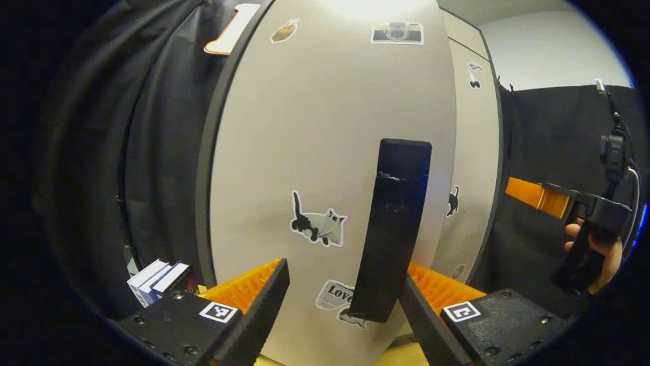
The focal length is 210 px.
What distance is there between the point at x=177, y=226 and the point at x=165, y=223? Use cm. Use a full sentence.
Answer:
Taking depth into account, the point at x=177, y=226 and the point at x=165, y=223 are 4.1 cm apart.
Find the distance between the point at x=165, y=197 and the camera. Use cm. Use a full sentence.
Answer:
The camera sees the point at x=165, y=197 at a depth of 46.4 cm.
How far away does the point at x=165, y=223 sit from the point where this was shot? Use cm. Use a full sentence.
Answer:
From the lens, the point at x=165, y=223 is about 47.1 cm away.
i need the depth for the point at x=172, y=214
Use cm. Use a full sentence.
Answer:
The camera sees the point at x=172, y=214 at a depth of 48.0 cm.
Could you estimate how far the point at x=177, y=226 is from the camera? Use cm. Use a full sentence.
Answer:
The image puts the point at x=177, y=226 at a depth of 48.9 cm.
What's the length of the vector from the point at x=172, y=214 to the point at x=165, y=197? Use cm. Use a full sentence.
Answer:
The distance separating the point at x=172, y=214 and the point at x=165, y=197 is roughly 5.9 cm.
